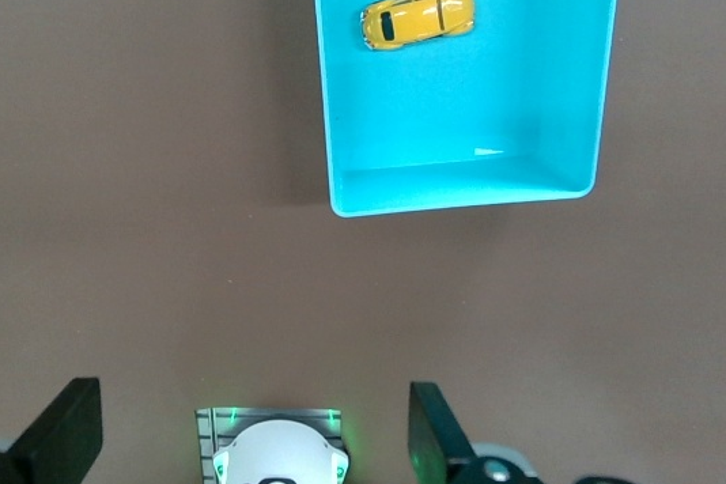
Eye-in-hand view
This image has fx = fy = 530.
Tell me the sideways distance I'd have to cover to line up with the yellow beetle car. Report lengths in metres. Round it.
0.14 m right

how far in front of the tool tip is the yellow beetle car, along the approach
Report lengths in metres. Round it.
Roughly 0.35 m

up or down, gripper frame, gripper line to the yellow beetle car, how far
Report lengths in metres. Round it.
0.20 m up

